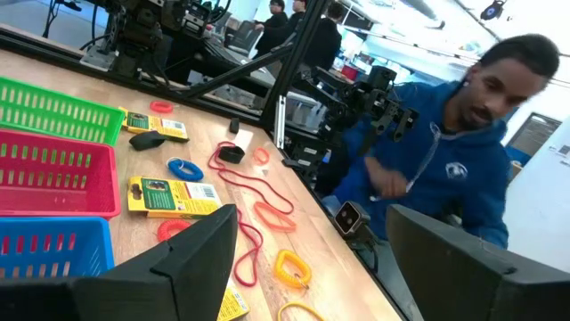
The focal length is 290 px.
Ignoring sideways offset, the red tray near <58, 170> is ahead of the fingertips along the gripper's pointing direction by 16.4 cm.
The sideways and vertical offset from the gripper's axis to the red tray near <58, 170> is 23.7 cm to the left and 4.8 cm down.
